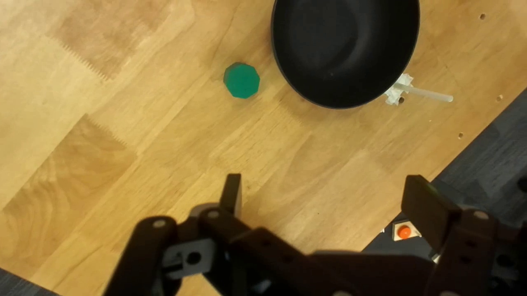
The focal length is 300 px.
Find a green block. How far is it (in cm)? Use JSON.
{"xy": [240, 77], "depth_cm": 34.2}
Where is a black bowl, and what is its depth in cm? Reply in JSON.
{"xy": [344, 40], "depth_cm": 39.0}
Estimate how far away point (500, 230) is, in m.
0.11
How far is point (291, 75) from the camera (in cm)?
35.3
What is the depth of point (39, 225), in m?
0.39
